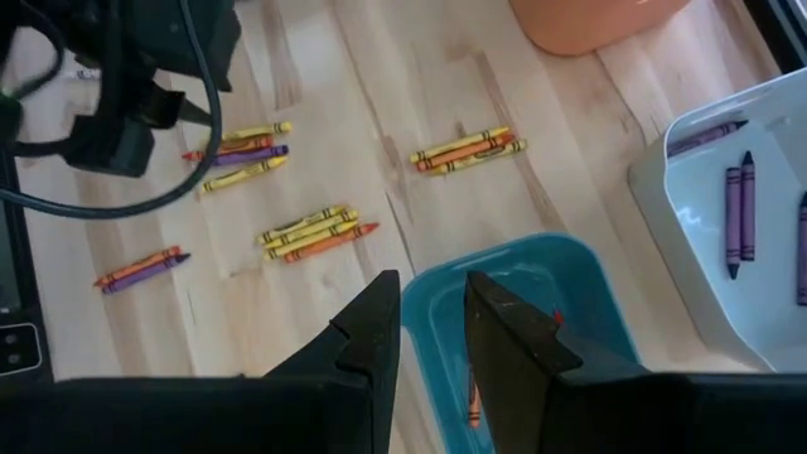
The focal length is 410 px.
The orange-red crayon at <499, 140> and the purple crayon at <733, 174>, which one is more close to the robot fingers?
The orange-red crayon
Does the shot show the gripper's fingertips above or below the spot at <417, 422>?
Above
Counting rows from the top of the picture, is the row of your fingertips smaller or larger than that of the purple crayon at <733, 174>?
Larger
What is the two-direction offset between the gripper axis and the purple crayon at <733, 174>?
26.5 cm right, 2.4 cm down
